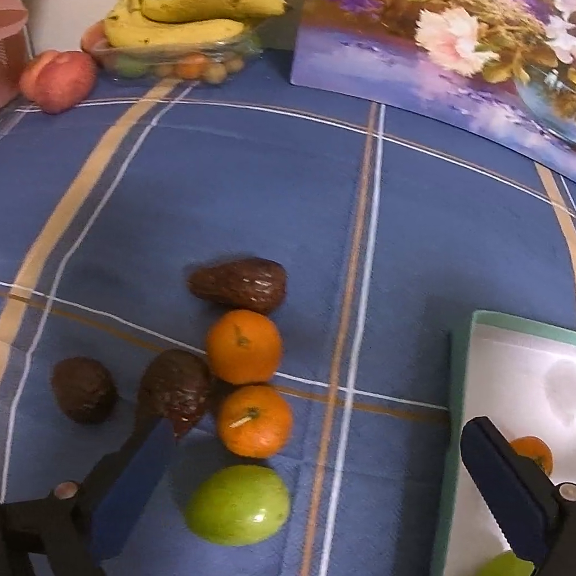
Would cropping away the left half of the photo leave the flower painting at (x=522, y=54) in it?
A: yes
B: no
Answer: A: yes
Taking min over x of the image's centre point and the flower painting, which would be picked, the object or the centre?
A: the object
B: the centre
Answer: B: the centre
If something moved straight from the lens to each object at the same pace, which trip, to the flower painting or the green apple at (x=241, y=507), would be quicker?
A: the flower painting
B: the green apple
Answer: B: the green apple
Suppose a laser rangefinder on the camera measures both. Which reflection returns later, the flower painting or the green apple?
A: the flower painting
B: the green apple
Answer: A: the flower painting
